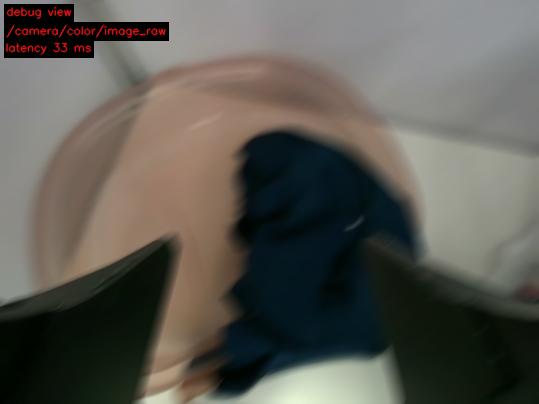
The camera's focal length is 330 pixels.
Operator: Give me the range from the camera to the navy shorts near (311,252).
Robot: 325 millimetres
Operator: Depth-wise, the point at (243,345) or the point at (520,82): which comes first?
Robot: The point at (243,345)
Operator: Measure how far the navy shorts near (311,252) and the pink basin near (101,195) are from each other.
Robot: 308 millimetres
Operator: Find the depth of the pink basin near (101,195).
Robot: 451 millimetres
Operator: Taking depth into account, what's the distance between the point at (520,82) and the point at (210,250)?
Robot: 443 millimetres
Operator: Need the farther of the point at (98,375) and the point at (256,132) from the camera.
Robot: The point at (256,132)
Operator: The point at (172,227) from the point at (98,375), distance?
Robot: 387 millimetres
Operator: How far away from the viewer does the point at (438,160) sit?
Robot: 498 millimetres
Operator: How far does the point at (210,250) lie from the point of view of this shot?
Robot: 451 millimetres
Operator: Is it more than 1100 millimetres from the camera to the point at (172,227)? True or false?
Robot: False
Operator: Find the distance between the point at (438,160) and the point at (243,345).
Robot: 399 millimetres
